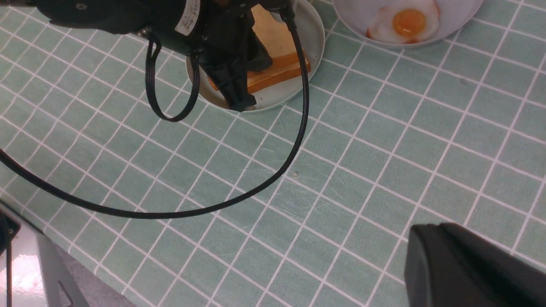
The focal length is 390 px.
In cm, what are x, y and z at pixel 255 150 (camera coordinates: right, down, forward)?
(-3.2, -1.2, 47.5)

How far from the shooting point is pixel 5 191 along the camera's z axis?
1.764 ft

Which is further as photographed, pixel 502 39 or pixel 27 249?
pixel 27 249

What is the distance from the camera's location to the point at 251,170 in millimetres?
467

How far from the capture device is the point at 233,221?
0.45 metres

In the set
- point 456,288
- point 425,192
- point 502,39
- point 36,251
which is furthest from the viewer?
point 36,251

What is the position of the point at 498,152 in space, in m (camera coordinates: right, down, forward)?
(0.230, -0.009, 0.411)

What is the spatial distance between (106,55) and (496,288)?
0.62 meters

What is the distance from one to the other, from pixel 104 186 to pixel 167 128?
0.360ft

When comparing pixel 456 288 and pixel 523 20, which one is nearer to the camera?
pixel 456 288

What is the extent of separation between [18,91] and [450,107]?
0.62 m

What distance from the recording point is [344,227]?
0.42 m

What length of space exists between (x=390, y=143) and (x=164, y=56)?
34.2 cm

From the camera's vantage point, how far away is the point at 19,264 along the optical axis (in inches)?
19.23

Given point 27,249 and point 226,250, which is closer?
point 226,250

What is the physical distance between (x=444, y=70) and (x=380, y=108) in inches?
3.43

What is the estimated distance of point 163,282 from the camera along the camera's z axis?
1.451 ft

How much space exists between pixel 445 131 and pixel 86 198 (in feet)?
1.47

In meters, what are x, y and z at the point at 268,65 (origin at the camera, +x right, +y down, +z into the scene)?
(-0.015, -0.116, 0.474)

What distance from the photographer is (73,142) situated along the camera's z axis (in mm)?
541

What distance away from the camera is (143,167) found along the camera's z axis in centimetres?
50.2

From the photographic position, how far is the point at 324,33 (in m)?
0.49

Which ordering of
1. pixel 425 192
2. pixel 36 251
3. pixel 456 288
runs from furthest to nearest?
1. pixel 36 251
2. pixel 425 192
3. pixel 456 288
